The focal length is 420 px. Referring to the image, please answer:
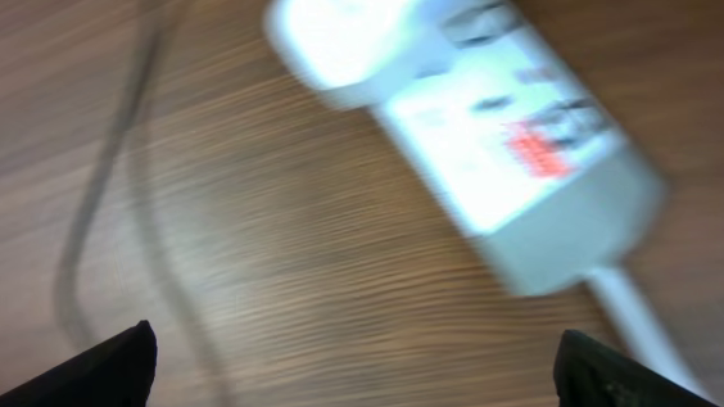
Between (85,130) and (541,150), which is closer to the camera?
(541,150)

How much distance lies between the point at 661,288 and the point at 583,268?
4.2cm

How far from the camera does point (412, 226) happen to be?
0.194 m

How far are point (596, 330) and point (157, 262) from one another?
21.5 centimetres

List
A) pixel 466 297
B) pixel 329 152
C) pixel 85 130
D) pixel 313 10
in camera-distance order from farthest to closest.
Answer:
pixel 85 130
pixel 329 152
pixel 466 297
pixel 313 10

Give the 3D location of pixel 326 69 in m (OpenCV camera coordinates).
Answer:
(-0.013, -0.050, 0.155)

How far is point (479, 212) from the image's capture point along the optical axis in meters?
0.165

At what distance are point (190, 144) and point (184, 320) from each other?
9.4cm

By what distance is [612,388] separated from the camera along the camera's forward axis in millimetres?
75

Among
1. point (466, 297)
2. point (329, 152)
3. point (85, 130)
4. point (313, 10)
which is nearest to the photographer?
point (313, 10)

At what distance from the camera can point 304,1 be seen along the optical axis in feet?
0.522

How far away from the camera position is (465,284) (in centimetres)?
18.7

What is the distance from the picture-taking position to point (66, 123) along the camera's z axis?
247 millimetres

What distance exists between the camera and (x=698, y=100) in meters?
0.172

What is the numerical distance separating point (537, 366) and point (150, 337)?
0.501ft

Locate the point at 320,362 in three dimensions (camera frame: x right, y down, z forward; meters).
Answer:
(-0.020, 0.075, 0.198)

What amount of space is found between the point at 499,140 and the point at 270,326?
138mm

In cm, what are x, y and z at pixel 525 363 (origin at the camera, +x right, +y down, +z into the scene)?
(6.9, 6.8, 17.8)

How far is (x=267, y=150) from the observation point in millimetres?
215

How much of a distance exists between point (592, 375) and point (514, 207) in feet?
0.290

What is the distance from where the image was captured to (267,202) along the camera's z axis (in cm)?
21.2

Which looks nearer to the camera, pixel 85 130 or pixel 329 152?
pixel 329 152

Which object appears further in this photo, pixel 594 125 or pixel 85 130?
pixel 85 130
